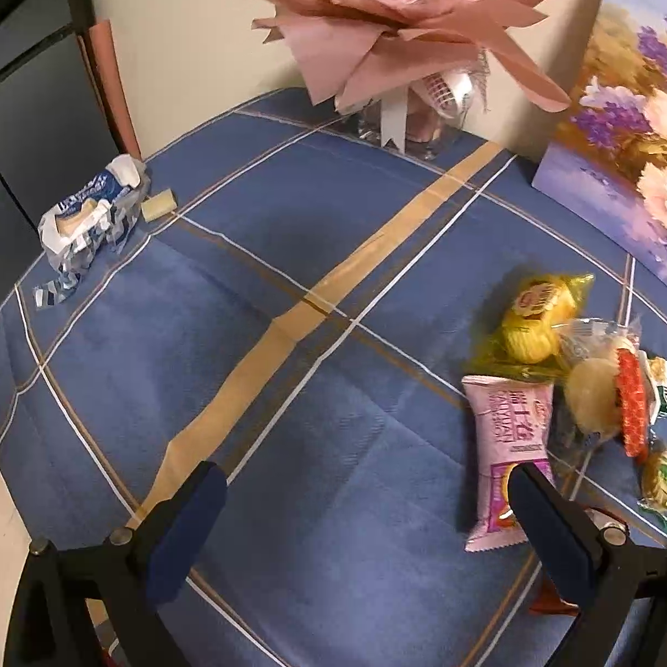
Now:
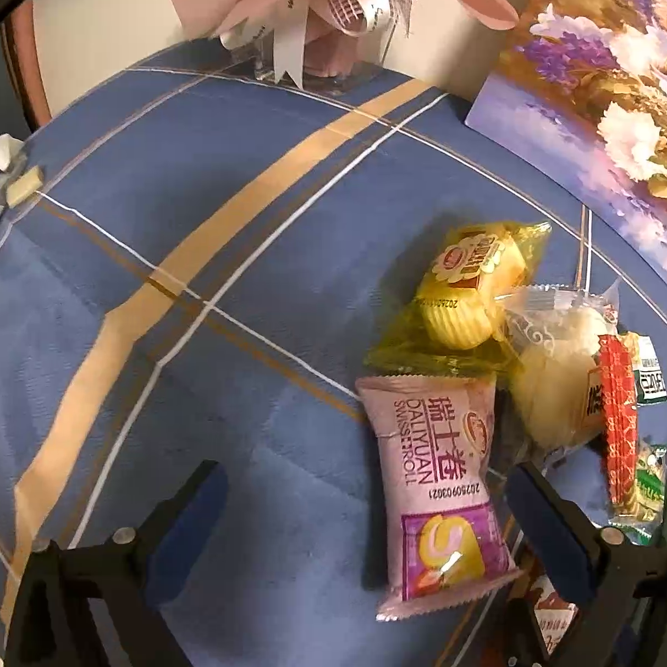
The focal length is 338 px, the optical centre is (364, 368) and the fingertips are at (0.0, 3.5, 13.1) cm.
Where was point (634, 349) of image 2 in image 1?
[660, 370]
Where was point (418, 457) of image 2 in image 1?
[503, 425]
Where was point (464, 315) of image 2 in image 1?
[532, 338]
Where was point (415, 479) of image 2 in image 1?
[501, 439]
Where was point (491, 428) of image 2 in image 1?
[549, 412]
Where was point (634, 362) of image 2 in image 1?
[659, 380]
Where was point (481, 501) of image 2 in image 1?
[543, 457]
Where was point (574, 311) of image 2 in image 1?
[607, 337]
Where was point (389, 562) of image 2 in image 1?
[478, 505]
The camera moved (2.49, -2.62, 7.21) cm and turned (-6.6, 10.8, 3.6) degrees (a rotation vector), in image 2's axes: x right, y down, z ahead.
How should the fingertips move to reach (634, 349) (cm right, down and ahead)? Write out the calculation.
In image 1: (660, 370)
Lens distortion: too large to triangulate
Depth by eye ~ 17.7 cm
Right of the camera ~ 18.5 cm
Down from the camera ~ -1.2 cm
Offset = (right, down, depth) - fingertips = (18.5, -1.2, 17.7) - (0.0, 3.5, 13.1) = (18.5, -4.7, 4.6) cm
Would the fingertips close on that exact spot? no
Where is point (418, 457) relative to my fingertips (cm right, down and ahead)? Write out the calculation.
In image 1: (503, 425)
Lens distortion: small
With the camera's turn undone = (503, 425) rotated by (6.6, -10.8, -3.6) degrees = (434, 377)
Parallax in y = 377 - 457 = -80 px
Pixels from centre = 377 - 368 = 9 px
Depth = (focal length * move down - pixels from centre * move ahead) / parallax = (338 * (-2.62) - 9 * 7.21) / (-80) = (-885.56 - 64.89) / (-80) = -950.45 / (-80) = 11.9 cm
Right of the camera = (x - centre x) * depth / focal length = (418 - 364) * 11.9 / 338 = 1.9 cm
Down from the camera = (y - centre y) * depth / focal length = (457 - 368) * 11.9 / 338 = 3.1 cm
Offset = (right, down, depth) - fingertips = (1.9, 3.1, 11.9) - (0.0, 3.5, 13.1) = (1.9, -0.4, -1.2) cm
Would the fingertips close on that exact spot? yes
